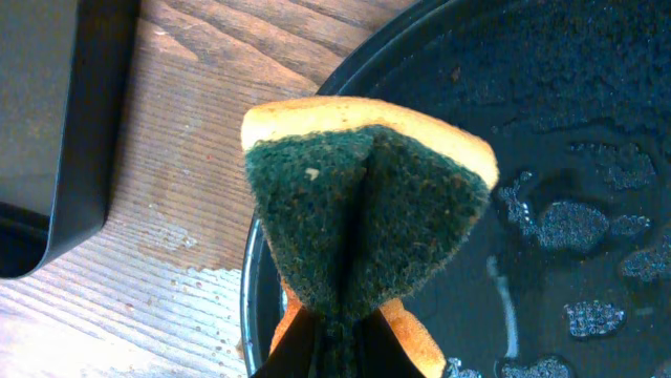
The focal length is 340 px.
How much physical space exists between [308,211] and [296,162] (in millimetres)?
10

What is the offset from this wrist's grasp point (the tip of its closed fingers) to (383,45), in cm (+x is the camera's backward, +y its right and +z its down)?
(-5.8, 2.1, -9.9)

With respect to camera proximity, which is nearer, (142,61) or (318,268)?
(318,268)

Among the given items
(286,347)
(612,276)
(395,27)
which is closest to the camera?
(286,347)

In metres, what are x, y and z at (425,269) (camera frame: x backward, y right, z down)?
(-0.072, 0.018, 0.017)

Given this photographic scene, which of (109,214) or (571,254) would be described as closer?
(571,254)

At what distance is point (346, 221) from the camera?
0.07 meters

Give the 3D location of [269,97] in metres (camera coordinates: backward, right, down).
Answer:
(-0.180, -0.036, -0.049)

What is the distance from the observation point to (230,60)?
17.9cm

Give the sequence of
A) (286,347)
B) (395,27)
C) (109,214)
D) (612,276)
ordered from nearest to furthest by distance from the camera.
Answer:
(286,347) < (395,27) < (612,276) < (109,214)

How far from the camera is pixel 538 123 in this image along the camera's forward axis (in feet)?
0.55

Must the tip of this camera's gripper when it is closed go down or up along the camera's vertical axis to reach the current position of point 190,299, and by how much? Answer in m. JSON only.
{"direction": "down", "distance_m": 0.032}

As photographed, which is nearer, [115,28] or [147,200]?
[115,28]

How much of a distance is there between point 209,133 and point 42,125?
98mm

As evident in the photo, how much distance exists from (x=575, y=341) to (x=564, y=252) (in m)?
0.05

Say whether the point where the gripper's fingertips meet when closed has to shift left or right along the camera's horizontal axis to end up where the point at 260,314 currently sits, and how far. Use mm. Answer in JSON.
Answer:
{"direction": "left", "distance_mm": 41}

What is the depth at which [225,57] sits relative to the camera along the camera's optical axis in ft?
0.59

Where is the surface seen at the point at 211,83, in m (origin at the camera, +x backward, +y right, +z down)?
(-0.182, -0.068, -0.057)

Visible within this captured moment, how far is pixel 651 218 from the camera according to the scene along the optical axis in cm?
17.0

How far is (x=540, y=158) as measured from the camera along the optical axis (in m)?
0.17

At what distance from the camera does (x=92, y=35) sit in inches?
5.93

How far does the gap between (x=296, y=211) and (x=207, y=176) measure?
13.6 cm

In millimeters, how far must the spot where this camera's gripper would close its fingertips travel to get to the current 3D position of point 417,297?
105

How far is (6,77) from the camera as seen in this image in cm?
18.9

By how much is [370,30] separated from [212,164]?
0.11 meters

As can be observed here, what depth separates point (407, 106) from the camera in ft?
0.56

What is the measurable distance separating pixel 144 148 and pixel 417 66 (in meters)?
0.15
